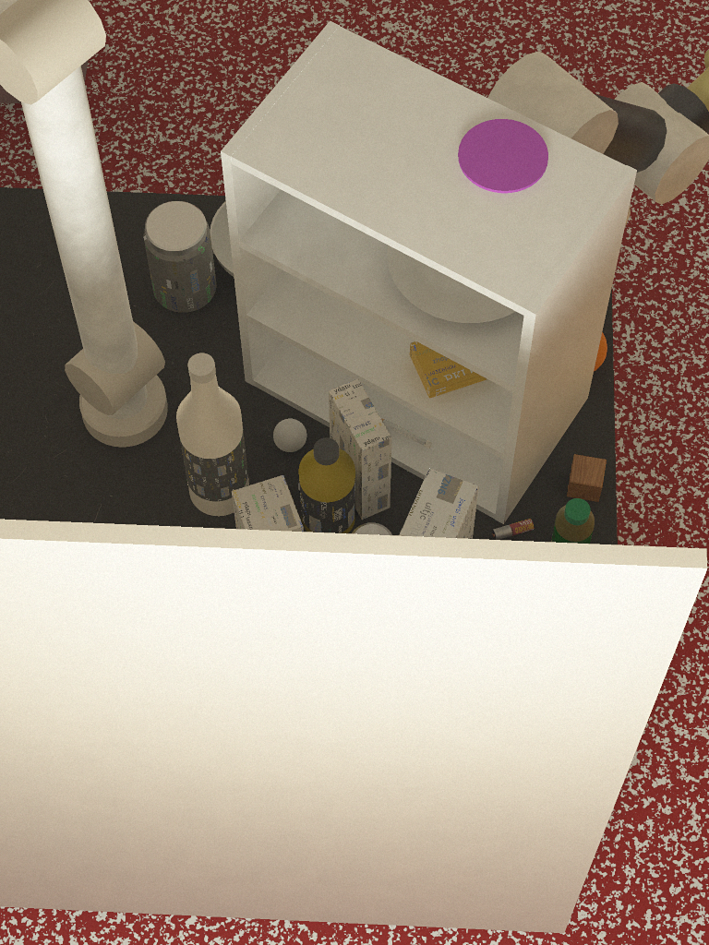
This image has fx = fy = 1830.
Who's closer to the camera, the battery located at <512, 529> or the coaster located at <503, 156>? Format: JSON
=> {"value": "coaster"}
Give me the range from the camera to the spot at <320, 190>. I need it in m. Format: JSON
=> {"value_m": 1.94}
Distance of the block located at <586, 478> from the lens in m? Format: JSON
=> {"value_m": 2.27}
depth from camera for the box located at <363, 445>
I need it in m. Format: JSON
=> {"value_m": 2.14}
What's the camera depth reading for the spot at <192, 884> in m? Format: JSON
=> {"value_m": 2.70}
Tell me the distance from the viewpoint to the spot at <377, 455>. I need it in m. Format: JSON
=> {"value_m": 2.16}
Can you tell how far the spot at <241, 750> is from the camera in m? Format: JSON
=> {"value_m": 2.17}
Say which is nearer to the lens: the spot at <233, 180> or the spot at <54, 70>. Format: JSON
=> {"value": "spot at <54, 70>"}
